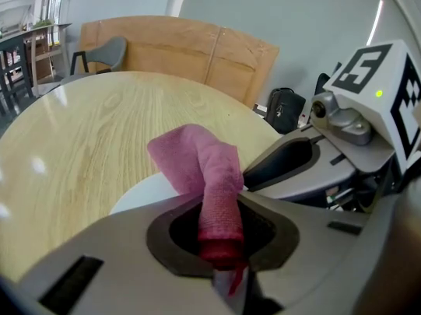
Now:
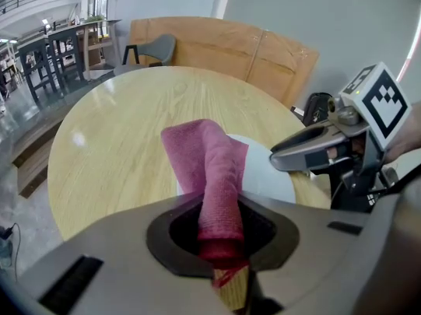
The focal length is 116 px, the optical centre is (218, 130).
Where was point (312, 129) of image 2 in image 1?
[294, 141]
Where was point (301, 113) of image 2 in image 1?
[264, 110]
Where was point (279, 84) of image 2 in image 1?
[240, 83]
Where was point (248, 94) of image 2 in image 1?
[204, 98]
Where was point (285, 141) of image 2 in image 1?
[257, 164]
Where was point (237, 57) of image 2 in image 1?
[194, 58]
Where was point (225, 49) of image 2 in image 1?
[180, 49]
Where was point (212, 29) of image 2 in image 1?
[166, 28]
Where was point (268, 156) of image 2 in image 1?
hidden
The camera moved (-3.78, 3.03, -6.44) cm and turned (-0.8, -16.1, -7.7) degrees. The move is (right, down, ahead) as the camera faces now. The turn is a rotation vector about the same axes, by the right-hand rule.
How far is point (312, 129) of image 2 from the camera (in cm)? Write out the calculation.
Match in image 1: (294, 141)
Lens distortion: too large to triangulate
Depth: about 16.3 cm
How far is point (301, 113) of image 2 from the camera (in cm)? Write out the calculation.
Match in image 1: (264, 110)
Lens distortion: too large to triangulate
Depth: about 102.0 cm
